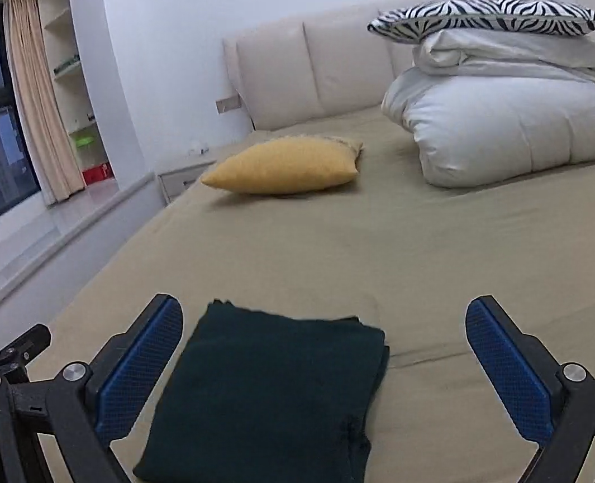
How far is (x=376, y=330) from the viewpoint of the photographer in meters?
0.452

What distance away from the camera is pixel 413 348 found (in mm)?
410

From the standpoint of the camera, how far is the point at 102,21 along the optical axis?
157.2 cm

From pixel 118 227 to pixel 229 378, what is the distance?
1583mm

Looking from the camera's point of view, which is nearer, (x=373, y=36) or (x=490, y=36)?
(x=490, y=36)

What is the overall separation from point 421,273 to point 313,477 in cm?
36.3

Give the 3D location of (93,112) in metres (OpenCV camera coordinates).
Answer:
(-1.401, -0.818, 1.911)

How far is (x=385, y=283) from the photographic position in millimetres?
542

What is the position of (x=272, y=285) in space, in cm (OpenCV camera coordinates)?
(-4.4, 7.9, 61.3)

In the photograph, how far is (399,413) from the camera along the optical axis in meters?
0.334

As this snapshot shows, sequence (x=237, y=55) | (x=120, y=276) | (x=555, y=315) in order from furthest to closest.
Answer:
(x=237, y=55)
(x=120, y=276)
(x=555, y=315)

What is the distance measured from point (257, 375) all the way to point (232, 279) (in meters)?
0.267

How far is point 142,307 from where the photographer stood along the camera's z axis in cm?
63.9

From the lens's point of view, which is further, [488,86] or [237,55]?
[237,55]

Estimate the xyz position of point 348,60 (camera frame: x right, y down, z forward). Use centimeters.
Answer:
(25.9, -94.8, 161.8)

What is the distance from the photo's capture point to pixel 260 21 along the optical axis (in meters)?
1.759

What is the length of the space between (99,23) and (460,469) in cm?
249.8

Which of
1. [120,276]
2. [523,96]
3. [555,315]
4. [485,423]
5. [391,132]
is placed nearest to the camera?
[485,423]

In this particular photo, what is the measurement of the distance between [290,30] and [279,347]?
176.1 cm

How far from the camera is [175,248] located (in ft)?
2.787

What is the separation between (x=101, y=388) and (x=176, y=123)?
2.395 metres

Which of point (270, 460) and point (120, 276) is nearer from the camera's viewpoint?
point (270, 460)

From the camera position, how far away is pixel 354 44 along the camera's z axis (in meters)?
1.574
